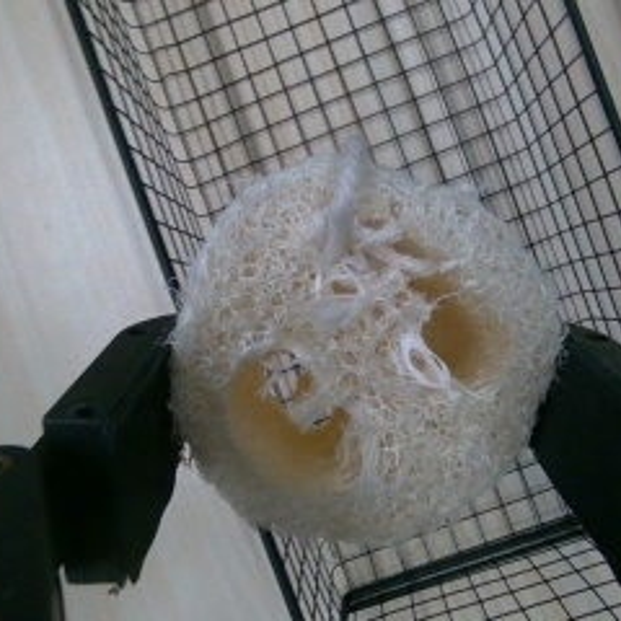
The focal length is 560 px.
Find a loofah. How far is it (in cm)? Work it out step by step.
Pixel: (368, 332)
Edge pixels: (278, 528), (437, 187)
Size in the image = √((437 - 278)² + (528 - 187)²) = 376 px
True size ≈ 5.0 cm
Depth = focal length × true size / size in the image = 560 × 5.0 / 376 = 7.4 cm
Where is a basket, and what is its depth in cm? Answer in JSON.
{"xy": [239, 84], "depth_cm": 25.5}
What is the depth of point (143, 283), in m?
0.261
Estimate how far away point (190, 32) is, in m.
0.257
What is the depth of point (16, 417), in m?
0.266
